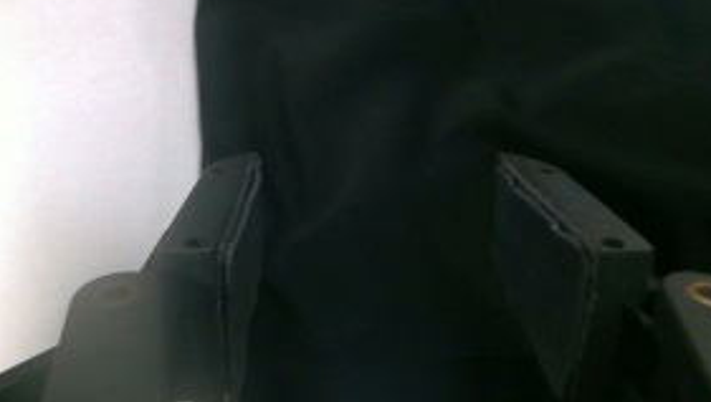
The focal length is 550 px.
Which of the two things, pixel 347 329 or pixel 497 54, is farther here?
pixel 497 54

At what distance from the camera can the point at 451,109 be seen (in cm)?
15.9

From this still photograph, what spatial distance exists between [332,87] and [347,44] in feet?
0.052

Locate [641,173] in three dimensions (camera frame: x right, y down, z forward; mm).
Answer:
(69, -7, 137)

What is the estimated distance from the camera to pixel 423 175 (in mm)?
145

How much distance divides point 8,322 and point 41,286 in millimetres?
11

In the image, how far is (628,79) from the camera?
160 millimetres

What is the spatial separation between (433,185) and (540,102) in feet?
0.151

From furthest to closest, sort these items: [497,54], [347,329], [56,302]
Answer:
[497,54]
[56,302]
[347,329]

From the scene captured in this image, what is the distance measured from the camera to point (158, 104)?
17.4 cm

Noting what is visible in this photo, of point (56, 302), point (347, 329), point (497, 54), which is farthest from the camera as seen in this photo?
point (497, 54)

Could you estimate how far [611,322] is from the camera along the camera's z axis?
0.246 feet

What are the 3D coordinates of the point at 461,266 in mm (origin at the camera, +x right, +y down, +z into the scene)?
(24, 15, 129)

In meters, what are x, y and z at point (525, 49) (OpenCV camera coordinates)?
(0.054, -0.048, 0.174)

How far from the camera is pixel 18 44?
19.1cm

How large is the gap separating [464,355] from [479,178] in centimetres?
5.0

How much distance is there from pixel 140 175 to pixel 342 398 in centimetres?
9.2

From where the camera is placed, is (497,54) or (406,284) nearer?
(406,284)

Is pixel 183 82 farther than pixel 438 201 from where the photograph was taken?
Yes

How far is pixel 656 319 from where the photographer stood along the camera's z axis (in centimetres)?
6.9

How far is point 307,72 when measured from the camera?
16.7 cm

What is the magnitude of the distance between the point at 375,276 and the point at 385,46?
79mm

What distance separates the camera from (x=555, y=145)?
0.481ft
